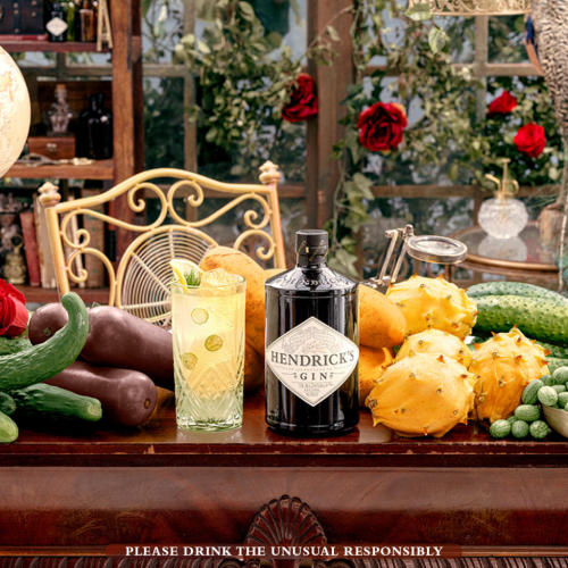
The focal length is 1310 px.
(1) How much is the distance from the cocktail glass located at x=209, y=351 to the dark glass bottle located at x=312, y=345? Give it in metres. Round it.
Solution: 0.1
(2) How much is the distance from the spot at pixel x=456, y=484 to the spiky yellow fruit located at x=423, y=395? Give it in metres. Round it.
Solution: 0.1
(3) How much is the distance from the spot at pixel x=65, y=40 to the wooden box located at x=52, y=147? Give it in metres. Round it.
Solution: 0.3
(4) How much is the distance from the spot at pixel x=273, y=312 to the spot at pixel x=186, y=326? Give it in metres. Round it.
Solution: 0.1
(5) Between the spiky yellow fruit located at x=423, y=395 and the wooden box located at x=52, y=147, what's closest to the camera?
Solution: spiky yellow fruit
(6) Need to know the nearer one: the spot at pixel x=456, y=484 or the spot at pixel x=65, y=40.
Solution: spot at pixel x=456, y=484
